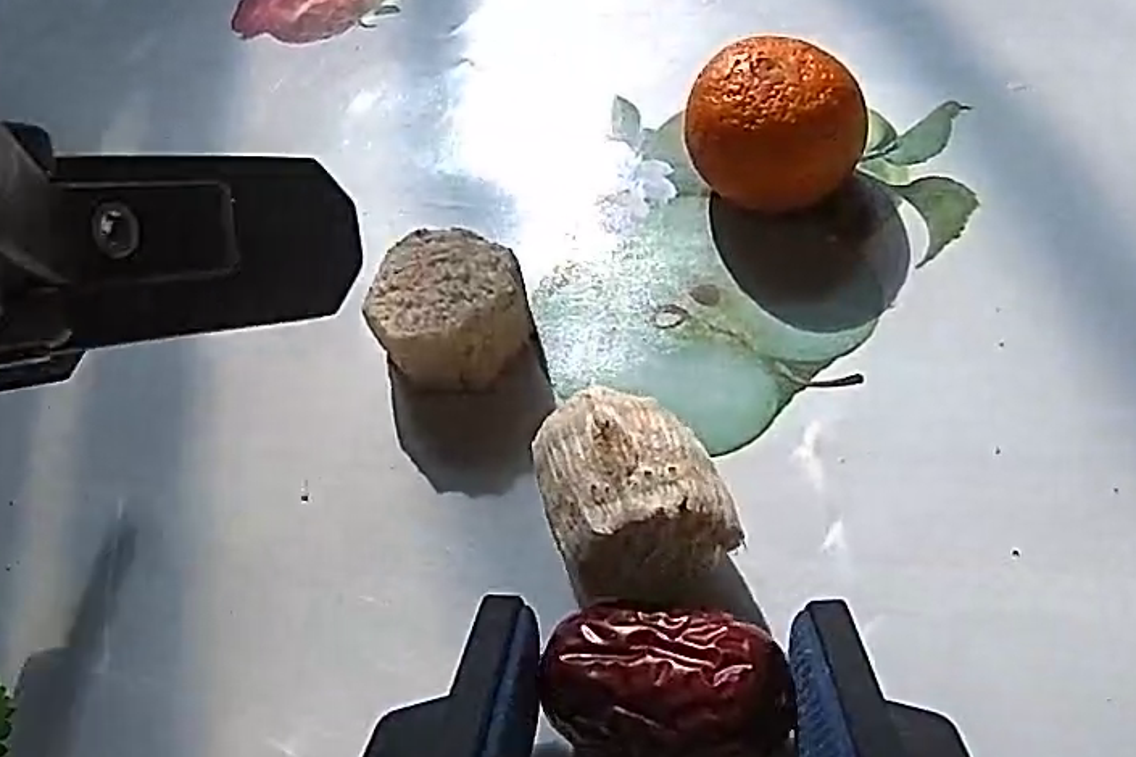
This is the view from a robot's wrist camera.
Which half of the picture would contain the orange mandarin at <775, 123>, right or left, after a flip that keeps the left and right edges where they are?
right

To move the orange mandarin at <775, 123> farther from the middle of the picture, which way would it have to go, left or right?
right

